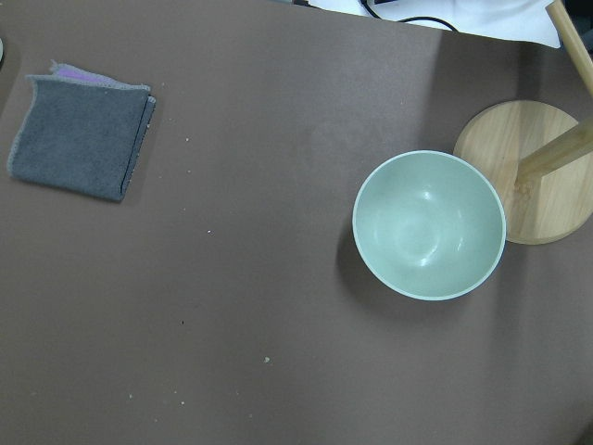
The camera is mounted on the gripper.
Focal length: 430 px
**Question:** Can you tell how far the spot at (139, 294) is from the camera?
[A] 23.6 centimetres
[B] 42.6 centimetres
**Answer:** B

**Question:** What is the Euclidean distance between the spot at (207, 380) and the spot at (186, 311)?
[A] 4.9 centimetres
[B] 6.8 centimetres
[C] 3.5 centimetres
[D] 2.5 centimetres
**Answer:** B

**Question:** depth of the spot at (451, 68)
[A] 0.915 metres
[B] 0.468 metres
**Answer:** B

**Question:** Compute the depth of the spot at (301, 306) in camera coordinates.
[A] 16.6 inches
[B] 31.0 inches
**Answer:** A

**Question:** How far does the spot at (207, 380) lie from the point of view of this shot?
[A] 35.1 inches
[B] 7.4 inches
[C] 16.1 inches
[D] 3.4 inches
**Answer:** C

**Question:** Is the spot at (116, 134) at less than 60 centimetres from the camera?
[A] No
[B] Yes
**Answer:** B

